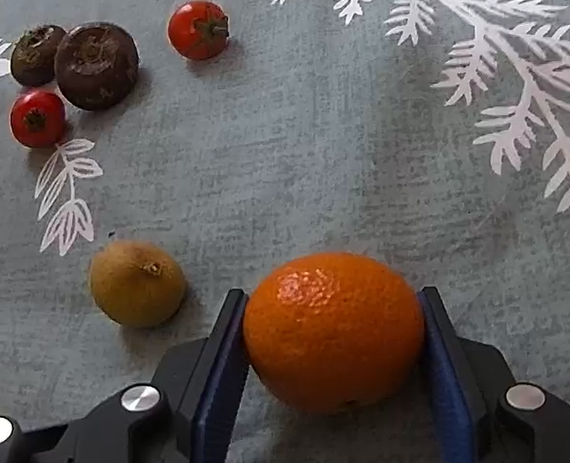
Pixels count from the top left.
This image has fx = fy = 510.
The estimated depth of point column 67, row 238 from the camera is 187 mm.
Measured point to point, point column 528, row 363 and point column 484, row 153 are 68 mm apart.
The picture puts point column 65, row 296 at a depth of 172 mm.
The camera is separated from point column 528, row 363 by 111 mm.
